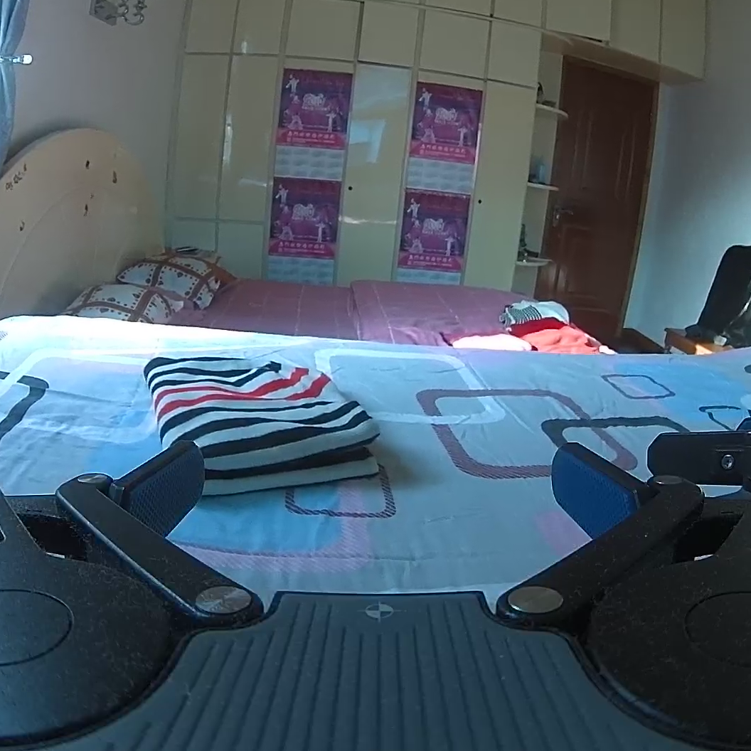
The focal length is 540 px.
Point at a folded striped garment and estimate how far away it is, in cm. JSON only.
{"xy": [263, 422], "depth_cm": 51.8}
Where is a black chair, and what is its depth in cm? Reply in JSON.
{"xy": [743, 304], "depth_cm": 253.8}
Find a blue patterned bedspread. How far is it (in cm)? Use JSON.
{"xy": [487, 468], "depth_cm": 58.4}
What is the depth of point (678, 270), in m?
3.356
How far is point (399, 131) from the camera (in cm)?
286.2
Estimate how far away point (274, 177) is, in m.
2.859
